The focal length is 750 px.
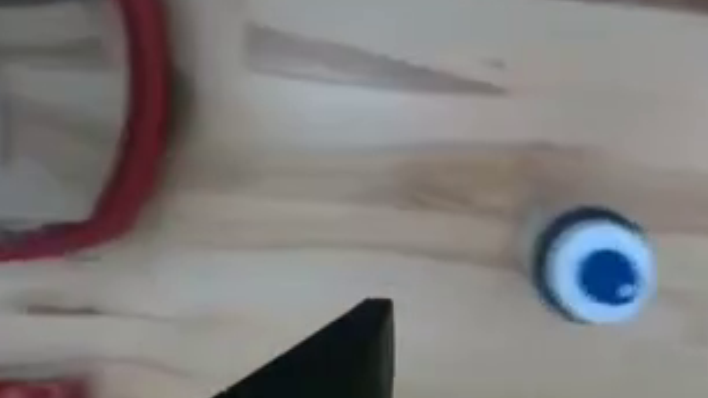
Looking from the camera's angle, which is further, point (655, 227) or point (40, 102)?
point (40, 102)

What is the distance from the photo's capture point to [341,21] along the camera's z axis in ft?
0.986

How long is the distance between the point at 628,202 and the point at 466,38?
92 mm

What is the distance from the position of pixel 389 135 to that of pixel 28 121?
0.139 meters

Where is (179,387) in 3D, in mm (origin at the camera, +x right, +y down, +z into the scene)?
(-67, 75, 313)

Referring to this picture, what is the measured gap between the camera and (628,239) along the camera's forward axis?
0.190 metres

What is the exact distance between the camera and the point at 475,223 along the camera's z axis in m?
0.296

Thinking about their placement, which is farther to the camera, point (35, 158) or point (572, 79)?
point (35, 158)

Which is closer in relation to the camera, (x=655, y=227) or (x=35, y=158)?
(x=655, y=227)

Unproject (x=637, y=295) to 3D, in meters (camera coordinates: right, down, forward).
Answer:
(0.077, 0.026, 0.194)

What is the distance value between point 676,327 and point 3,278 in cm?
26.8

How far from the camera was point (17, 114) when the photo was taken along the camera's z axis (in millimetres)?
316

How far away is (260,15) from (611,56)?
0.459ft

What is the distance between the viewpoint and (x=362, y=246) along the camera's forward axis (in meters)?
0.302

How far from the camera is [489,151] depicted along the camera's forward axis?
0.294 meters

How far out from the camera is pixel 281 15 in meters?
0.304

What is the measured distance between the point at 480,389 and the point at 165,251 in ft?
0.447

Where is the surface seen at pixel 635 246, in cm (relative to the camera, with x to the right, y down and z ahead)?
(7.4, 1.3, 18.9)

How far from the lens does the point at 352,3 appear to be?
30.0cm

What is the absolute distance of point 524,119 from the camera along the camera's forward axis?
292mm

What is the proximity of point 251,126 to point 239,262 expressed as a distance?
5.4 cm
